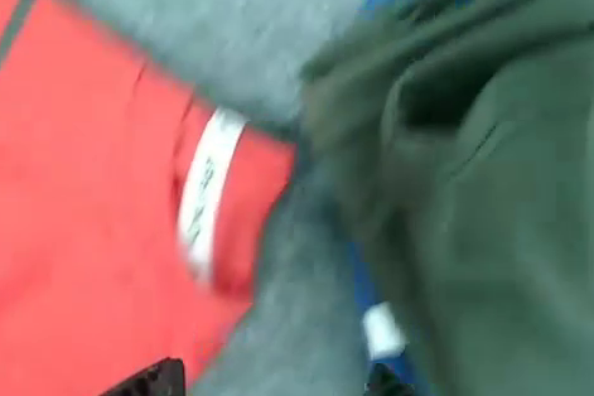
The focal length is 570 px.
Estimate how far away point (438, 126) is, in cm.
15.0
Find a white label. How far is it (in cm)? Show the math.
Location: (203, 188)
Endpoints: (190, 265), (224, 110)
Size in pixels = sqrt((224 - 190)**2 + (265 - 110)**2) = 159 px
Real size ~ 5.4 cm
Depth = focal length * real size / size in pixels = 570 * 5.4 / 159 = 19.4 cm
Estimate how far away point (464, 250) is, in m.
0.152
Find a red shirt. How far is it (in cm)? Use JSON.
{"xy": [1, 273], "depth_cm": 19.3}
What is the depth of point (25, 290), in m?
0.195
